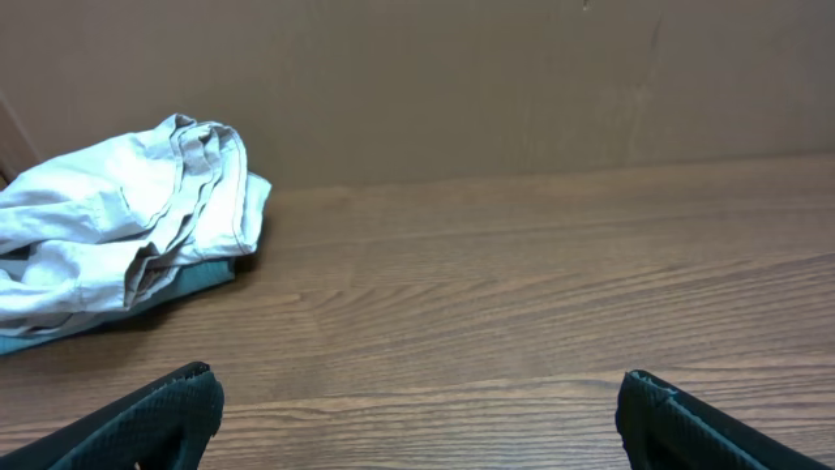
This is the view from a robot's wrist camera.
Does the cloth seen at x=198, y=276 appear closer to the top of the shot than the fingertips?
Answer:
yes
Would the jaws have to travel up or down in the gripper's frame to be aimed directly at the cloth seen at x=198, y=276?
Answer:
down
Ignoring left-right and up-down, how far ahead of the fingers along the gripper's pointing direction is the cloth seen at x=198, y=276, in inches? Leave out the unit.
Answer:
10.3
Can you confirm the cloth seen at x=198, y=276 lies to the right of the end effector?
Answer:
no
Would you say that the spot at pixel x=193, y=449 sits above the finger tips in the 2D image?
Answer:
no
